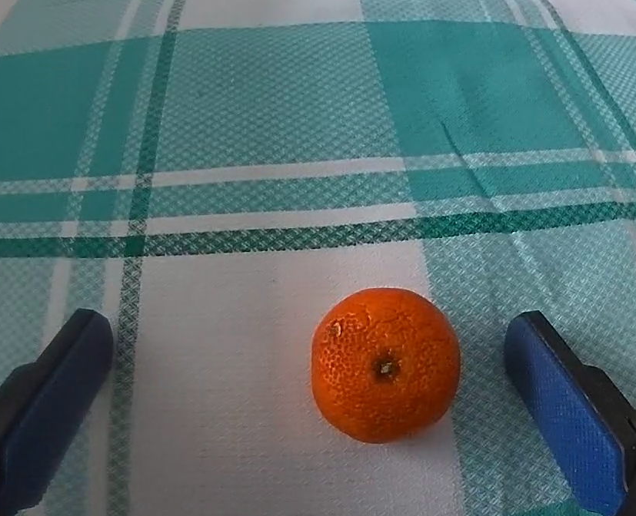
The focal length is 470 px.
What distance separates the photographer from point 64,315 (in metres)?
0.116

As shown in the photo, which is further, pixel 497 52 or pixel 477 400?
pixel 497 52

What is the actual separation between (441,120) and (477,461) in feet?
0.345

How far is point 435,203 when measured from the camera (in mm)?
133

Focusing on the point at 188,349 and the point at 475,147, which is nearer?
the point at 188,349

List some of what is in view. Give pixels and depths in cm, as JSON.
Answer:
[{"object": "checked cloth", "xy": [464, 104], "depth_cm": 15.2}, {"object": "small orange", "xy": [384, 365], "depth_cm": 9.0}]

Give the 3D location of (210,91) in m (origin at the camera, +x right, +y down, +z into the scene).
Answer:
(-0.038, -0.057, 0.155)

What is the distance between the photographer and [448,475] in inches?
3.90

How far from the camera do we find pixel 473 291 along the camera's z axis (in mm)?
121

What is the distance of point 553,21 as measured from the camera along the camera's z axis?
0.179 meters

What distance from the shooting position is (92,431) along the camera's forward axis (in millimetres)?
103

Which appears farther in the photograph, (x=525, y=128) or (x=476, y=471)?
(x=525, y=128)

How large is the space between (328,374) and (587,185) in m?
0.106

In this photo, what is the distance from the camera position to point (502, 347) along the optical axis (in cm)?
11.3

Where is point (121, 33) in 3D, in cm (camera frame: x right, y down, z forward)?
(-8.4, -9.2, 17.2)

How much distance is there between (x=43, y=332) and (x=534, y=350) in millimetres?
122

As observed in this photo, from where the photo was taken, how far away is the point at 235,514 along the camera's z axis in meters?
0.095

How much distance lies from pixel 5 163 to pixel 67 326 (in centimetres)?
8.3
